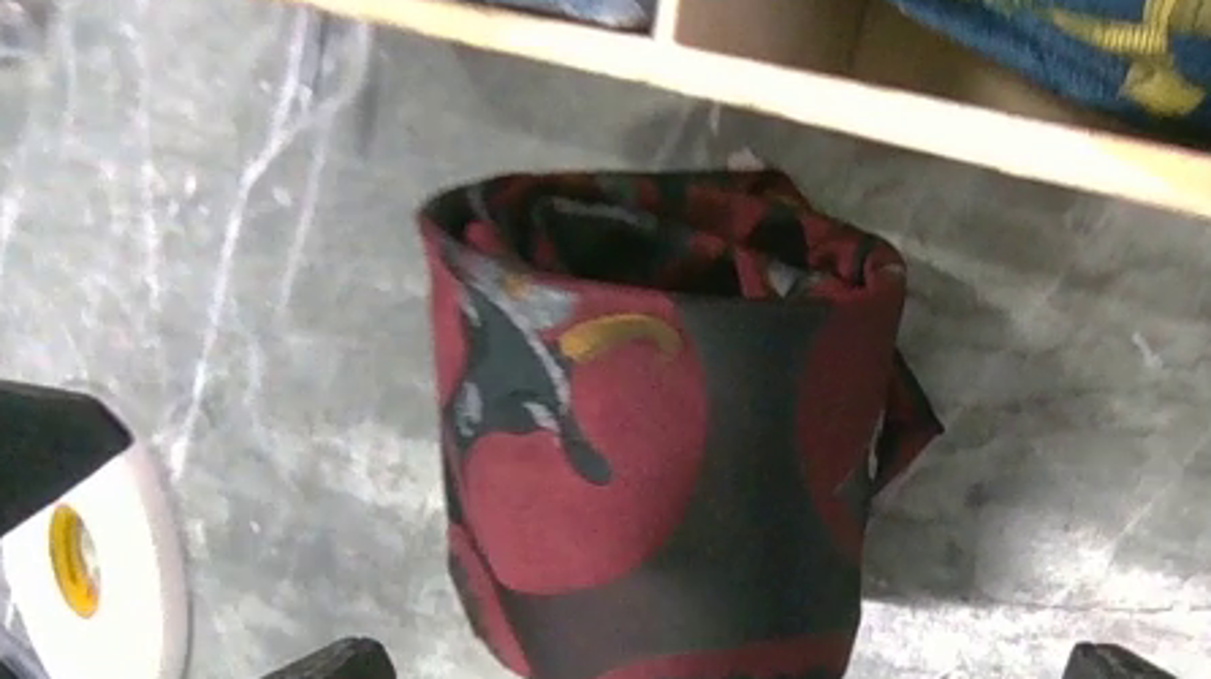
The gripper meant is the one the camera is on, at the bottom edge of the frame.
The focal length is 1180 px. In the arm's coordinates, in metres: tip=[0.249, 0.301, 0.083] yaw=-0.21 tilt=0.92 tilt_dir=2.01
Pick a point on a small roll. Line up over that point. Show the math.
Small roll: pixel (99, 544)
Spot straight below the gripper: (1002, 567)
Gap right in the image ≈ -0.333 m
Gap up in the image ≈ -0.036 m
Image right, in the arm's axes = (cos(yaw), sin(yaw)) = (cos(-0.21), sin(-0.21)) = (0.978, -0.208)
Image up, in the arm's axes = (-sin(yaw), cos(yaw)) = (0.208, 0.978)
Move = gap right × image right + gap up × image up = -0.333 × (0.978, -0.208) + (-0.036) × (0.208, 0.978) = (-0.333, 0.034) m
Target = tip + move = (0.249, 0.301) + (-0.333, 0.034) = (-0.084, 0.335) m
Length of the move = √((-0.333)² + 0.034²) = 0.335 m
Lined up to begin with (within 0.02 m)? 0.335 ≥ 0.02, so no
